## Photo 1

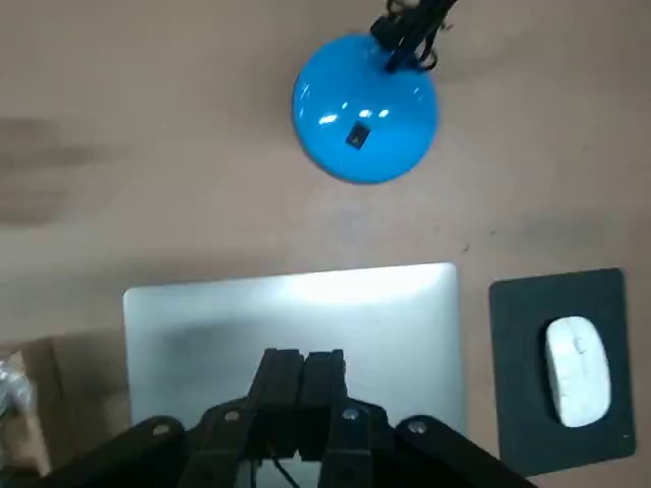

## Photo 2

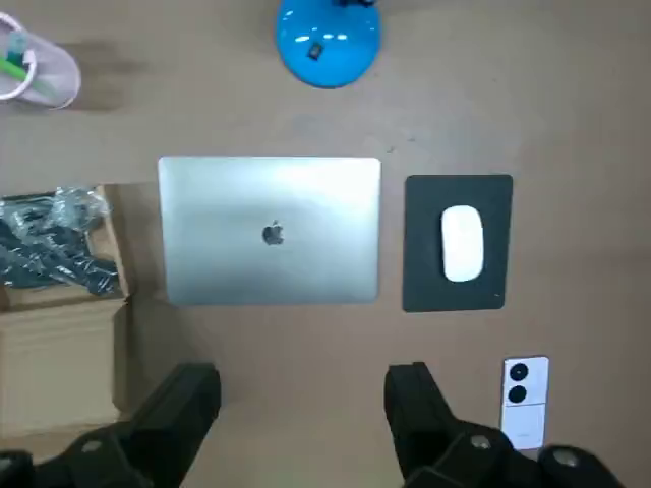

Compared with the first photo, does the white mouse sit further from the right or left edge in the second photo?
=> right
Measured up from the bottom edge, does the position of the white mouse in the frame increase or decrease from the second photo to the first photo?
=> decrease
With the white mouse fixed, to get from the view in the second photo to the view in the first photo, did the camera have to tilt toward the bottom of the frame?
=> no
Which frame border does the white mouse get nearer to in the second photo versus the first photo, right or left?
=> left
